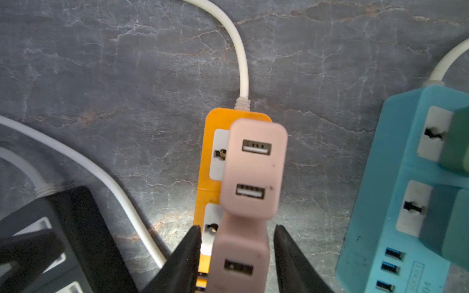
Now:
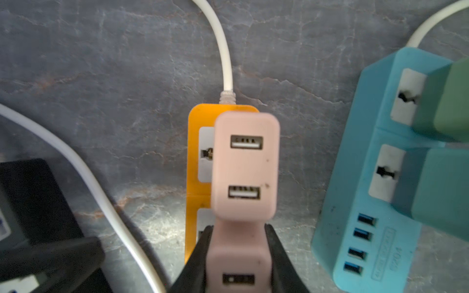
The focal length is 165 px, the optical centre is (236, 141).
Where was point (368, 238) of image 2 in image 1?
[396, 271]
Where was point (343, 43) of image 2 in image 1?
[365, 74]
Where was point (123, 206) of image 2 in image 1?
[157, 230]
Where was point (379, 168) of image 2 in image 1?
[406, 203]
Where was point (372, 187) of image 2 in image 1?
[399, 221]
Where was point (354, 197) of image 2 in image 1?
[381, 231]
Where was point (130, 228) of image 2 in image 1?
[163, 251]
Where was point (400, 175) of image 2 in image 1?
[428, 211]
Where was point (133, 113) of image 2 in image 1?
[166, 144]
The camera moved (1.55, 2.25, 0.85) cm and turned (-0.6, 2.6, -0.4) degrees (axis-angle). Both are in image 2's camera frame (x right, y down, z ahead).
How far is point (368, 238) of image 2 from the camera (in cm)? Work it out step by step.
In image 1: (396, 271)
Lens distortion: small, but non-square pixels can throw off triangulation
Depth by eye ≈ 11.1 cm
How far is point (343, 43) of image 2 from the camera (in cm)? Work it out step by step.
In image 1: (365, 74)
Lens distortion: small, but non-square pixels can throw off triangulation
Depth by eye ≈ 14.0 cm
